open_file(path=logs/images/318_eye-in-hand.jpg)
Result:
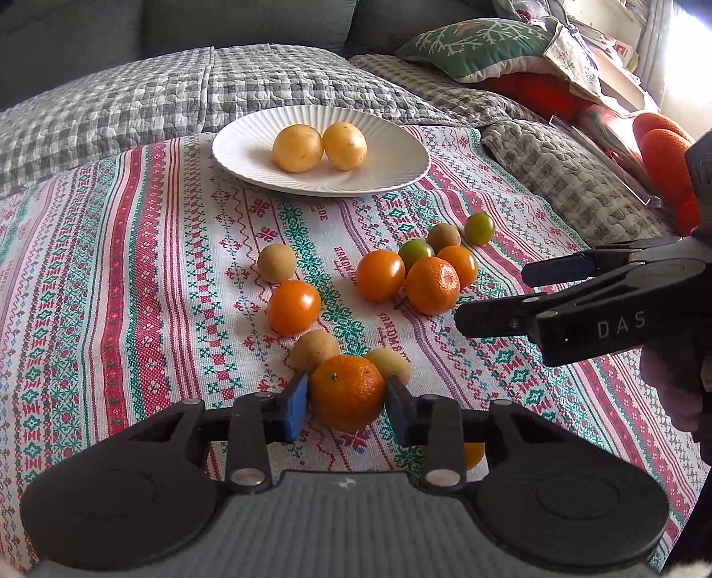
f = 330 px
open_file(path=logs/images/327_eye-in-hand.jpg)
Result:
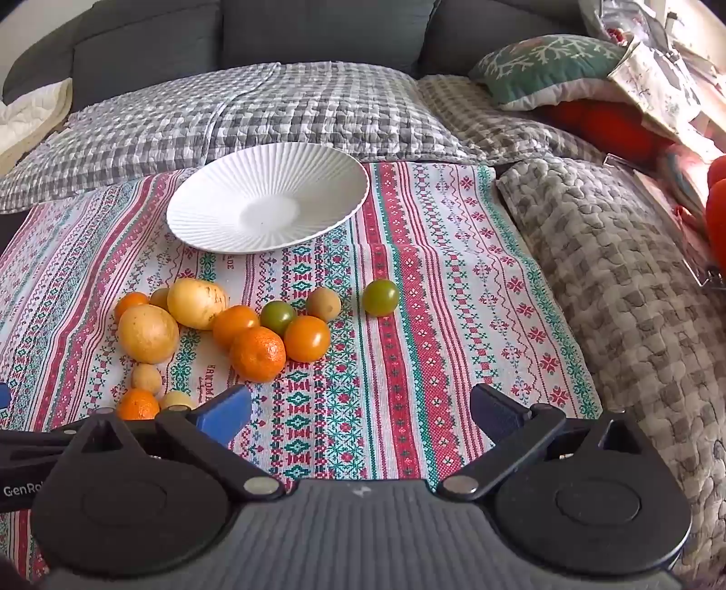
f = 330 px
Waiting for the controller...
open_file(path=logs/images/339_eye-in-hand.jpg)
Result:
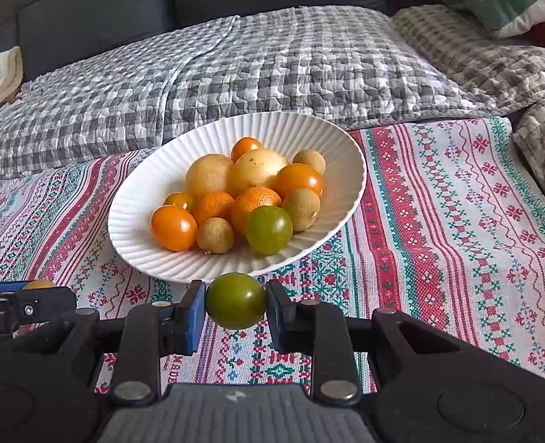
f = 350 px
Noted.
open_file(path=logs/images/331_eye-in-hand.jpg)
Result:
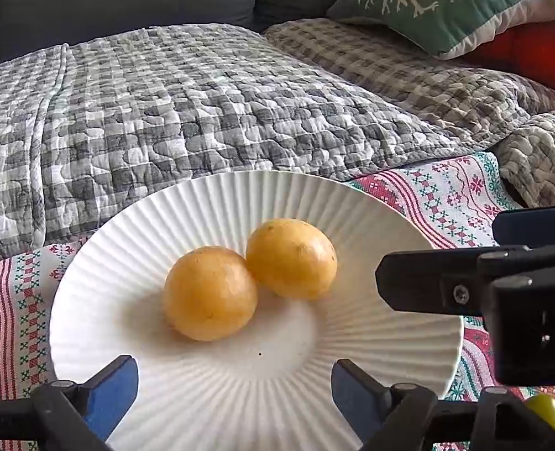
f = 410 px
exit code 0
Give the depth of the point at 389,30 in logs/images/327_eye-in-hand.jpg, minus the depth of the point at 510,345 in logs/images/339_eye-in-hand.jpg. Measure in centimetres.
47.8
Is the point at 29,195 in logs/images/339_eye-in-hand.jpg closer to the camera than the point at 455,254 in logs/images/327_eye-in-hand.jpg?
Nope.
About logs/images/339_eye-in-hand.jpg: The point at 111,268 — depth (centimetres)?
27.3
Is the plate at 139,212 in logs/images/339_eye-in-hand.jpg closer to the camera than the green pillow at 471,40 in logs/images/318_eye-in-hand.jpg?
Yep.
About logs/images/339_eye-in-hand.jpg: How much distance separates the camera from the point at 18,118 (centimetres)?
49.9
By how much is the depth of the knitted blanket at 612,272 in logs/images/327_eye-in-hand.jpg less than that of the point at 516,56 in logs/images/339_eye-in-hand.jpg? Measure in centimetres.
6.0
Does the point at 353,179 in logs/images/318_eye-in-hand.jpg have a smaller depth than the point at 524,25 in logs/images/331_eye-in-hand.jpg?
Yep.
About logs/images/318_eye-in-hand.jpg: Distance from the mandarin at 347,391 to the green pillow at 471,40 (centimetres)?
69.7
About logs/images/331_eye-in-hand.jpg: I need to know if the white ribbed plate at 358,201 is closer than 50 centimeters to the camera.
Yep.
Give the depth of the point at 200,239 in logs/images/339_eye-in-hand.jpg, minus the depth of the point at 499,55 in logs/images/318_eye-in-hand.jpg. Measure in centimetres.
-21.0
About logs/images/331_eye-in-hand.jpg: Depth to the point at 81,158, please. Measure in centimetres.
29.0
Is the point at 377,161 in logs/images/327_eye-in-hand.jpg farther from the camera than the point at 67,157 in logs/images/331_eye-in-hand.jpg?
Yep.
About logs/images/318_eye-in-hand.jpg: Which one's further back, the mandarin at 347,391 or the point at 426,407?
mandarin at 347,391
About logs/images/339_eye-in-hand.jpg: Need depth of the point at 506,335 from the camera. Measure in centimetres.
17.3
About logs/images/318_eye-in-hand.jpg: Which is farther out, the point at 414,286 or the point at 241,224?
point at 241,224
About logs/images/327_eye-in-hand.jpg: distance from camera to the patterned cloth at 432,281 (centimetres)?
29.4
